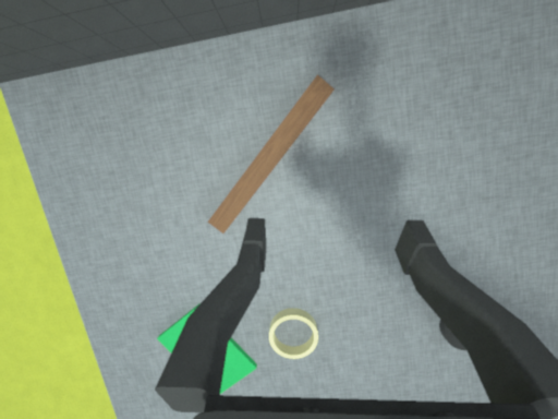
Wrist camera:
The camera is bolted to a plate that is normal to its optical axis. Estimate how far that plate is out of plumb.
78 degrees
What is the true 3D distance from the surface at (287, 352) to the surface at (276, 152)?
37.2cm
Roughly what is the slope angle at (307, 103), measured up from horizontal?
0 degrees
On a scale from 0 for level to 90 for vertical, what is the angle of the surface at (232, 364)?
0 degrees
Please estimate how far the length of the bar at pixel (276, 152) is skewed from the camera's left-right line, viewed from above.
52 degrees
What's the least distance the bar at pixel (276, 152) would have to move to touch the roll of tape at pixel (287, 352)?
18.7cm
